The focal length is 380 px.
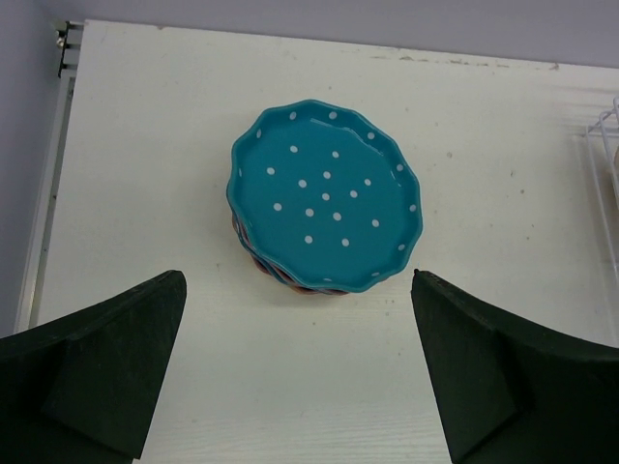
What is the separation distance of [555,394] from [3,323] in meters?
0.469

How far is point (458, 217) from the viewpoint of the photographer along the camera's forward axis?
469 mm

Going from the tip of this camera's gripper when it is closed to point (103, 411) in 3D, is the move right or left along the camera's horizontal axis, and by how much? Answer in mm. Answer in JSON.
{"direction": "left", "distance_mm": 45}

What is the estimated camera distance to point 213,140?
1.472ft

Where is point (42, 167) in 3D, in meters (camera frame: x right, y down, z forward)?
(-0.302, -0.078, 0.418)

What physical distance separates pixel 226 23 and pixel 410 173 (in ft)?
1.020

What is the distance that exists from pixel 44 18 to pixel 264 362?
0.480 metres

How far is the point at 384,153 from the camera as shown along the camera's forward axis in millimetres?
399

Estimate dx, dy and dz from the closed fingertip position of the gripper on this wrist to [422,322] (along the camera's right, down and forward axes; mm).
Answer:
(46, 15, -11)

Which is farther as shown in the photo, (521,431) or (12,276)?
(12,276)

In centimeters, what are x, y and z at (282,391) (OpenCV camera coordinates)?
(-3.0, 16.1, 39.1)

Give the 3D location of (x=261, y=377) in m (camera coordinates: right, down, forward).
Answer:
(-0.053, 0.146, 0.392)

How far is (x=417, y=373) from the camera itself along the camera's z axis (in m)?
0.415

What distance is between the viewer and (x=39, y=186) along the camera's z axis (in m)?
0.412

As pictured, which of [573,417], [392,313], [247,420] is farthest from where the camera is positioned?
[392,313]

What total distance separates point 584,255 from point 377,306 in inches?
11.31

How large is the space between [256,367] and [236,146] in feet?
0.737

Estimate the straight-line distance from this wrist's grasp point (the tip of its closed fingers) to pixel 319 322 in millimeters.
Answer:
275

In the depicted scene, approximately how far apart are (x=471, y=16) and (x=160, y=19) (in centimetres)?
39.5

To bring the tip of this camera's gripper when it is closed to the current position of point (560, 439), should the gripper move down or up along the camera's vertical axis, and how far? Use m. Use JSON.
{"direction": "down", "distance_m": 0.019}

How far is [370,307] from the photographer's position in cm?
42.5

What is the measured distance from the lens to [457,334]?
105 millimetres

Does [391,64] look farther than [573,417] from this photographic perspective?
Yes

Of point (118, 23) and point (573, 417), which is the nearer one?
point (573, 417)

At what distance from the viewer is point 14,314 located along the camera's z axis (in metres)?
0.380

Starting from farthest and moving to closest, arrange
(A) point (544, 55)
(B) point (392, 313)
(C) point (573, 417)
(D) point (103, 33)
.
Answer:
(A) point (544, 55)
(D) point (103, 33)
(B) point (392, 313)
(C) point (573, 417)

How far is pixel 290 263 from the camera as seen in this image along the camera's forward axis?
0.327 meters
